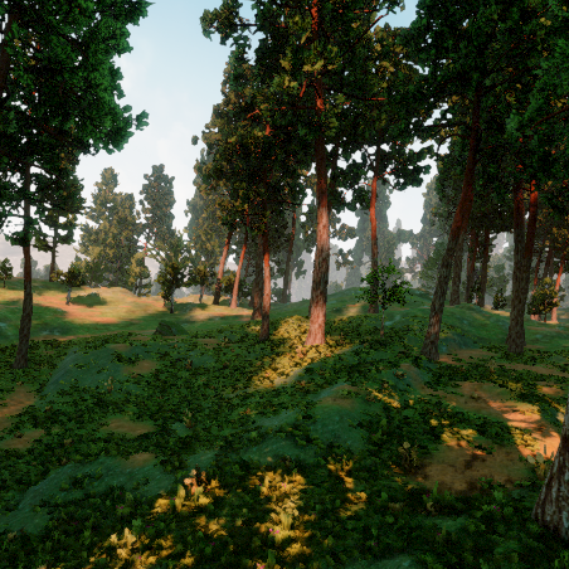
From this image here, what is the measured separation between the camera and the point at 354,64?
3685cm

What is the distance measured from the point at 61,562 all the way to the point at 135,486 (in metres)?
3.50

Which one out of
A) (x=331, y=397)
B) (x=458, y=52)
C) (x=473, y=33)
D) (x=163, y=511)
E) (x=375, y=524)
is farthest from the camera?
(x=458, y=52)

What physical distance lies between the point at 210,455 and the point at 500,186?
23.5 m

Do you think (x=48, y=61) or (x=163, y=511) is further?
(x=48, y=61)

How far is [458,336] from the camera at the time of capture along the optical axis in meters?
34.3

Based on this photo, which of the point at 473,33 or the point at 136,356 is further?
the point at 136,356

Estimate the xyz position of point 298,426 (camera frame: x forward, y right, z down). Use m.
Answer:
(13.16, 0.46, 4.68)

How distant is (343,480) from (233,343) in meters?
21.9

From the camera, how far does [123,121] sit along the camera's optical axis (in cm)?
1937

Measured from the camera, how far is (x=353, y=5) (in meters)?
29.7

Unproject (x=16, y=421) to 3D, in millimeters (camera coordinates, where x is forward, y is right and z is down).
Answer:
(19661, -13388, 6855)

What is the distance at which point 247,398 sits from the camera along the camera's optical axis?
64.9ft

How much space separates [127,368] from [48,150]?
14567 mm

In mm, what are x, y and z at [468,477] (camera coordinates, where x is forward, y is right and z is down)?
(10599, 4838, 5105)

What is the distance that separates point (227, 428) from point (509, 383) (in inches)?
558

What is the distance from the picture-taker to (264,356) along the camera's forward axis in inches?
1091

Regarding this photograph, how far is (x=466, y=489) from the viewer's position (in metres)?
9.94

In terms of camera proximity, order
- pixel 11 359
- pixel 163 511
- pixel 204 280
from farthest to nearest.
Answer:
pixel 204 280, pixel 11 359, pixel 163 511

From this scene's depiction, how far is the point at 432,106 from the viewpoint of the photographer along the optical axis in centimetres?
2531

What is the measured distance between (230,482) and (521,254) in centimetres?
3452

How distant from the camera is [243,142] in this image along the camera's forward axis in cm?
2916

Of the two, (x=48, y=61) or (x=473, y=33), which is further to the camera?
(x=473, y=33)
